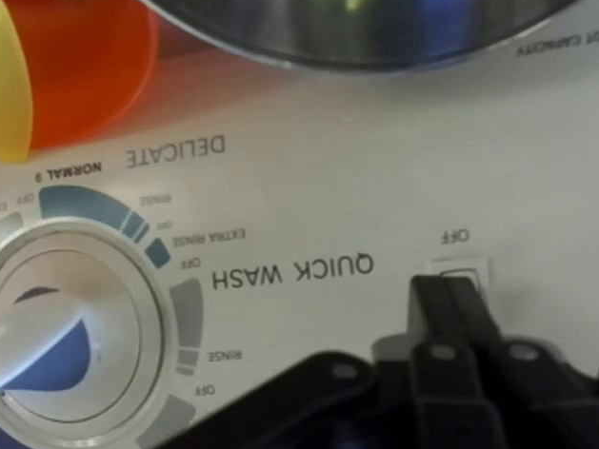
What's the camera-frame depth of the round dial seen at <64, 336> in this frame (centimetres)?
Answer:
roughly 18.9 cm
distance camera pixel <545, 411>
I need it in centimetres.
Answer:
roughly 10.3 cm
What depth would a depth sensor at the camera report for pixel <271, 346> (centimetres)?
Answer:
roughly 19.6 cm
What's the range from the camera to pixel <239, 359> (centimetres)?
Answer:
roughly 19.9 cm
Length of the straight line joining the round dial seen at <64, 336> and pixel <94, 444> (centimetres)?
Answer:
roughly 4.3 cm
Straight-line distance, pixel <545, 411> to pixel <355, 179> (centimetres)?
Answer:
roughly 10.0 cm
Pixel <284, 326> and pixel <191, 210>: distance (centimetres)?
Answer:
roughly 4.4 cm
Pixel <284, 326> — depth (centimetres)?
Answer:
roughly 19.5 cm
